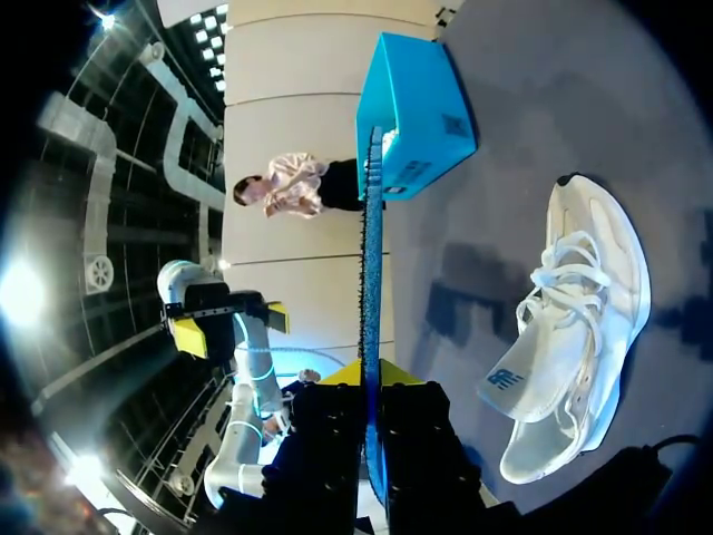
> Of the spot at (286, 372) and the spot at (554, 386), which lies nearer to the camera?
The nearer one is the spot at (554, 386).
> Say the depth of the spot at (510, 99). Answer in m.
0.22 meters, roughly.
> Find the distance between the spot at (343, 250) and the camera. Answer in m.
About 1.86 meters from the camera.
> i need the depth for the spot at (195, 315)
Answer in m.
That's 0.21 meters.
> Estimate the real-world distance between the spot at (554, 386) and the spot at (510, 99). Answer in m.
Around 0.35 meters.
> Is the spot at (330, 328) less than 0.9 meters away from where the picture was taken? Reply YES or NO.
NO
